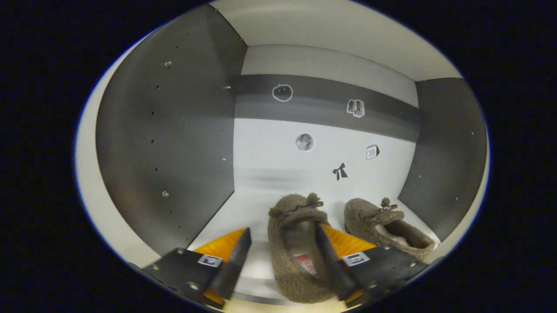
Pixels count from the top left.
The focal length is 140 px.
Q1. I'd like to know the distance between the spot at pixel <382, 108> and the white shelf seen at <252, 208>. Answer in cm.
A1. Around 42.5 cm.

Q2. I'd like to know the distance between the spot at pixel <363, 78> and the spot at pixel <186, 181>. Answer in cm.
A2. Around 43.4 cm.

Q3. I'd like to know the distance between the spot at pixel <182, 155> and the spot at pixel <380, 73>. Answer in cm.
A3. Around 47.6 cm.

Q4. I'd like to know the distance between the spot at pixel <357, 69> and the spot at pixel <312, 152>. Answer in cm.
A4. Around 27.4 cm.

